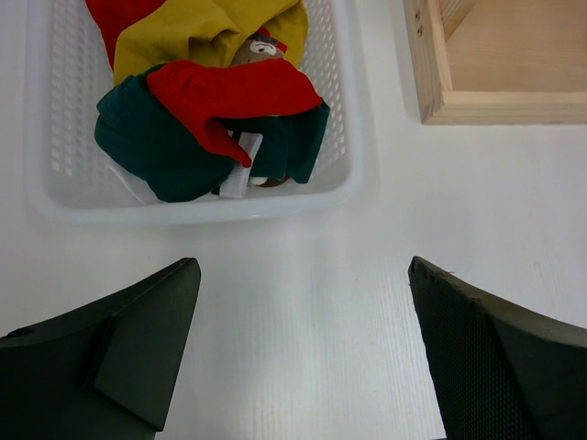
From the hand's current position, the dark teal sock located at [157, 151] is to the left.
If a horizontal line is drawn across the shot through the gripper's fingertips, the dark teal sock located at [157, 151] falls above it.
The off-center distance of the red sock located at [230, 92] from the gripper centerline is 6 centimeters left.
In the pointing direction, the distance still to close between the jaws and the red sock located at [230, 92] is 17 centimeters.
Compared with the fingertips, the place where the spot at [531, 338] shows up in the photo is lower.
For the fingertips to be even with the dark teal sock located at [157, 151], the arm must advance 17 centimeters.
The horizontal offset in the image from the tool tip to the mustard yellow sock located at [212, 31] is 8 centimeters left.
